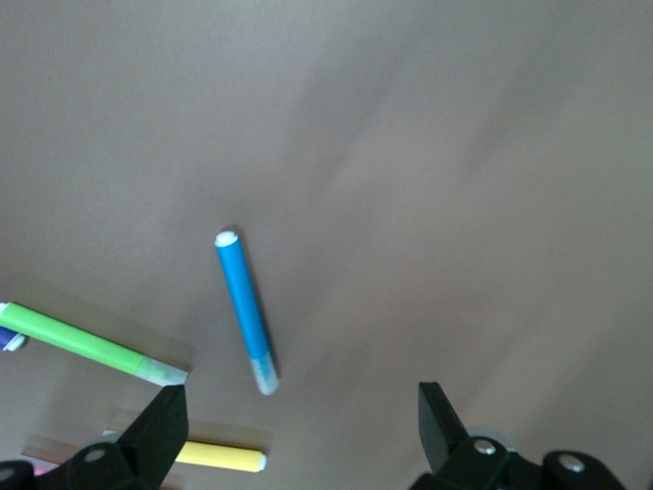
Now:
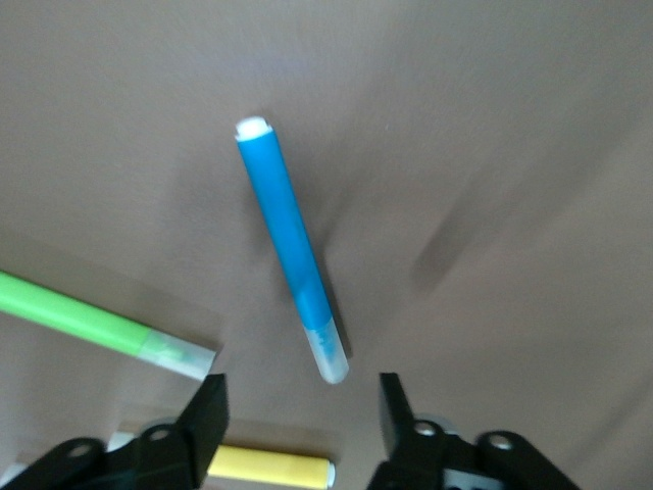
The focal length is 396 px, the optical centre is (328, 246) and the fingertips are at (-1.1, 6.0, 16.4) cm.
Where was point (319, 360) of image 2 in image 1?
[258, 379]
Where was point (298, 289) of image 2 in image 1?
[247, 333]
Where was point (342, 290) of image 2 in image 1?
[276, 332]
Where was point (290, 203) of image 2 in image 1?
[246, 282]
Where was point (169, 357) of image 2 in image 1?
[156, 376]
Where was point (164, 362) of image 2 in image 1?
[153, 379]
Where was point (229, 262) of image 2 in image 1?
[202, 314]
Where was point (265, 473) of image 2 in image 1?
[216, 460]
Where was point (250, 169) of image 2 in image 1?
[223, 264]
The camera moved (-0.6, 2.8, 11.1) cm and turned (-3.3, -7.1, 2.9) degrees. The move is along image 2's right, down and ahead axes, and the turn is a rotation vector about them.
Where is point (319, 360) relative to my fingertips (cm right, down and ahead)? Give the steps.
Same point in image 1: (258, 379)
Lens distortion: small
Without the rotation = (258, 379) rotated by (3.3, 7.1, -2.9) degrees = (315, 355)
Shift in y = 355 − 360 = -5 px, too small to triangulate
Depth by eye ≈ 19.5 cm
Right of the camera = (x − centre x) × depth / focal length = (319 − 328) × 19.5 / 396 = -0.4 cm
Down from the camera = (y − centre y) × depth / focal length = (360 − 246) × 19.5 / 396 = 5.6 cm
Offset = (right, down, depth) − fingertips = (-0.4, 5.6, 19.5) − (-1.1, 6.0, 16.4) = (0.7, -0.4, 3.1) cm
Would the fingertips close on that exact spot? no
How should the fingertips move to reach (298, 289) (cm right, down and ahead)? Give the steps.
Same point in image 1: (247, 333)
Lens distortion: small
Without the rotation = (247, 333) rotated by (3.3, 7.1, -2.9) degrees = (301, 311)
Shift in y = 311 − 289 = 22 px
Pixels from centre = 311 − 246 = 65 px
Depth = (focal length × move down − pixels from centre × move ahead) / shift = (396 × 2.8 − 65 × 11.1) / 22 = (1108.8 − 721.5) / 22 = 387.3 / 22 = 17.6 cm
Right of the camera = (x − centre x) × depth / focal length = (298 − 328) × 17.6 / 396 = -1.3 cm
Down from the camera = (y − centre y) × depth / focal length = (289 − 246) × 17.6 / 396 = 1.9 cm
Offset = (right, down, depth) − fingertips = (-1.3, 1.9, 17.6) − (-1.1, 6.0, 16.4) = (-0.2, -4.1, 1.2) cm
Would the fingertips close on that exact spot? no
